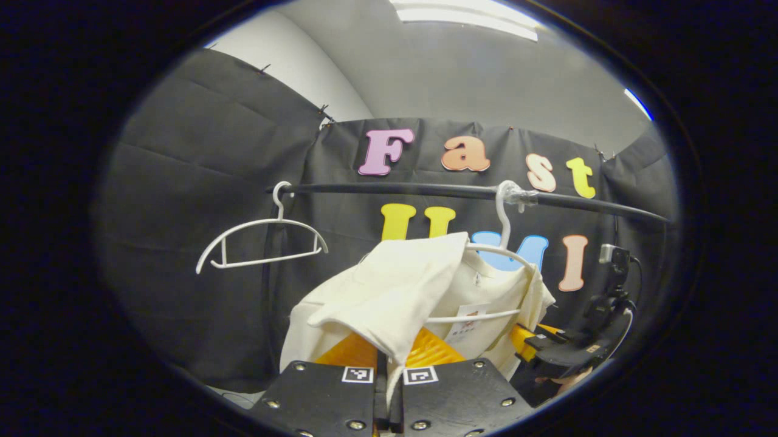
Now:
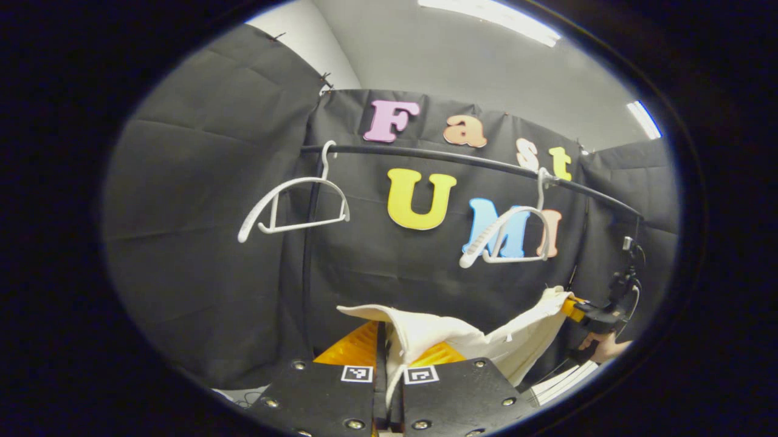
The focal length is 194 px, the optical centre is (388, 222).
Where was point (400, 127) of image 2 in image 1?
[394, 158]
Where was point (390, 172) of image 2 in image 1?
[383, 208]
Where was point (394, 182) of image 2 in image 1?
[387, 218]
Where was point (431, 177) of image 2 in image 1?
[427, 211]
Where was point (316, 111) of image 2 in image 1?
[314, 146]
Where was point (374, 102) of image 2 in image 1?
[369, 132]
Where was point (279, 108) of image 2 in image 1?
[272, 146]
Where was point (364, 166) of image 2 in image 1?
[357, 203]
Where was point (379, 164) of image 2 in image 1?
[372, 200]
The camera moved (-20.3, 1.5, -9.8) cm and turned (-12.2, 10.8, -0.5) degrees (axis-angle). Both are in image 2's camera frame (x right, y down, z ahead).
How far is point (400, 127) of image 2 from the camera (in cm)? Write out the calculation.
Match in image 1: (394, 158)
Lens distortion: too large to triangulate
Estimated depth ≈ 95.9 cm
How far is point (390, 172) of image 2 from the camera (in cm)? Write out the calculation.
Match in image 1: (383, 208)
Lens distortion: too large to triangulate
Estimated depth ≈ 94.0 cm
